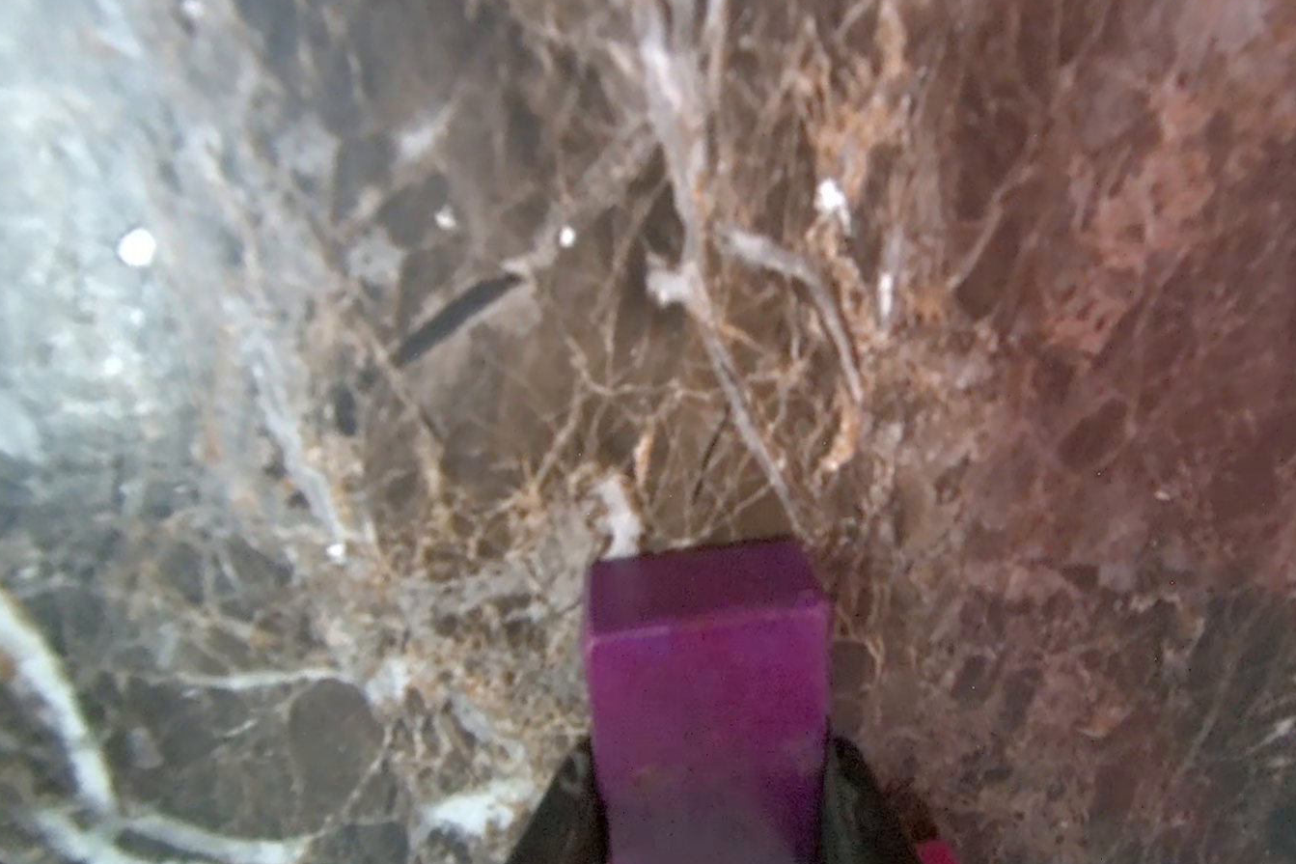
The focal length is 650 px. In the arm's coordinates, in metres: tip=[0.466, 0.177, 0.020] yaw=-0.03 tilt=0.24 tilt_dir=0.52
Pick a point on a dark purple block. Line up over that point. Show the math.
Dark purple block: at (703, 627)
Spot straight below the gripper: (709, 770)
Gap right in the picture ≈ -0.003 m
Gap up in the picture ≈ 0.031 m
Picture right, in the arm's axes = (cos(yaw), sin(yaw)) = (cos(-0.03), sin(-0.03)) = (1.000, -0.030)
Picture up, in the arm's axes = (-sin(yaw), cos(yaw)) = (0.030, 1.000)
Move = gap right · picture right + gap up · picture up = -0.003 · (1.000, -0.030) + 0.031 · (0.030, 1.000) = (-0.002, 0.031) m
New position = tip + move = (0.466, 0.177) + (-0.002, 0.031) = (0.464, 0.208) m
Distance to move = √((-0.002)² + 0.031²) = 0.031 m
Lined up before moving (within 0.02 m)? 0.031 ≥ 0.02, so no
